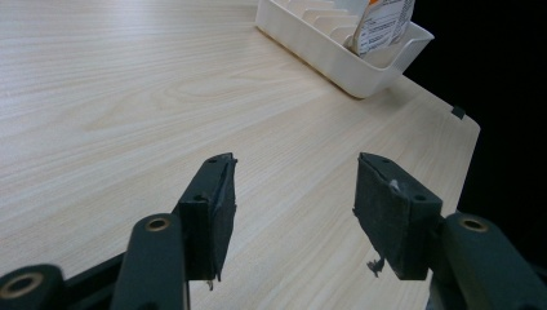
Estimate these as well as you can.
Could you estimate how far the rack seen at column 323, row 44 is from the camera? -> 0.369 m
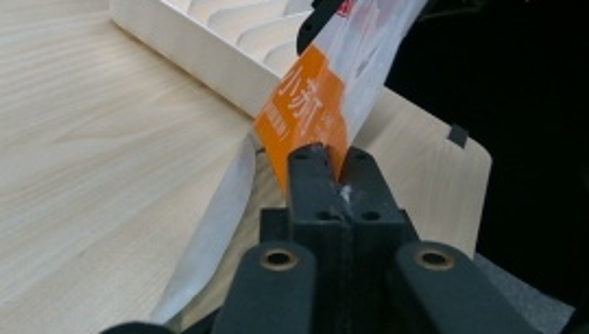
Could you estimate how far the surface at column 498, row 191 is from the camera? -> 1.077 m
